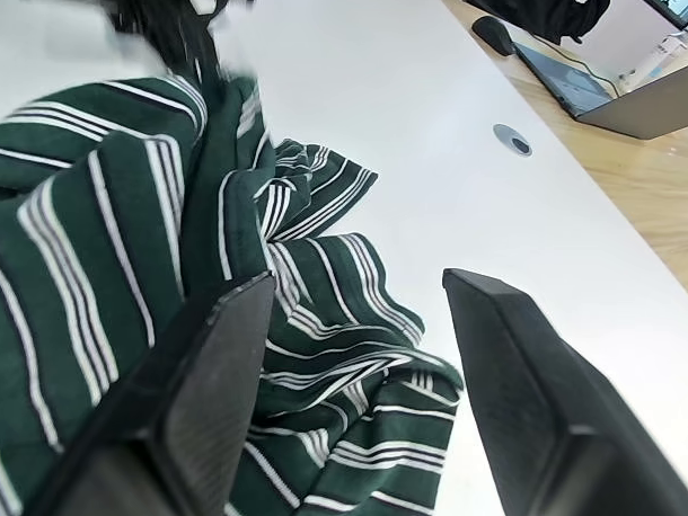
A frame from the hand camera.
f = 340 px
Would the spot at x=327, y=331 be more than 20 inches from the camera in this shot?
No.

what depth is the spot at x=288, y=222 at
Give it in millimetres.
212 millimetres.

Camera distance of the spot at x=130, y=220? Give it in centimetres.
14 centimetres.

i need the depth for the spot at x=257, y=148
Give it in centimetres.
22 centimetres.

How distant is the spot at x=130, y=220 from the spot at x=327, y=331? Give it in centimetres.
10 centimetres.

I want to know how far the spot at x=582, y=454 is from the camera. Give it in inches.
2 inches.

